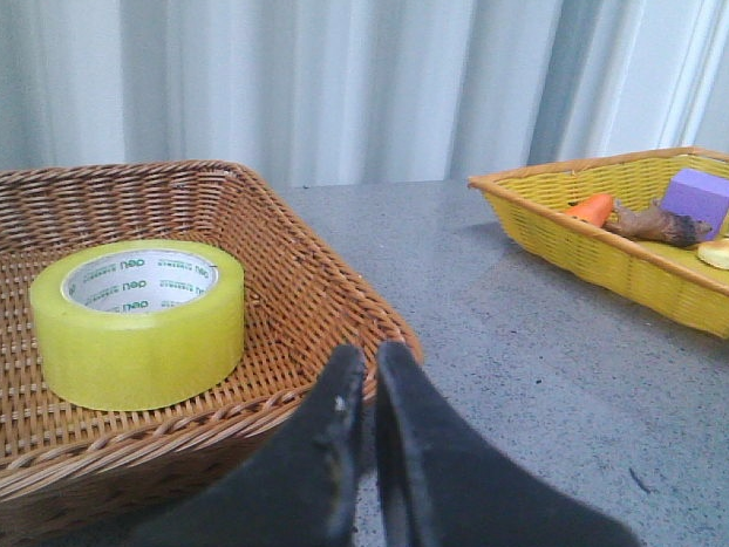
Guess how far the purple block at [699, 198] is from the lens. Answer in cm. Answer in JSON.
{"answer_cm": 61.5}
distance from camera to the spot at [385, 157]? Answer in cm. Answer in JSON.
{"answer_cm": 77.2}
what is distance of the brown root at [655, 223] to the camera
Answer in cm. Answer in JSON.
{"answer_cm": 60.2}
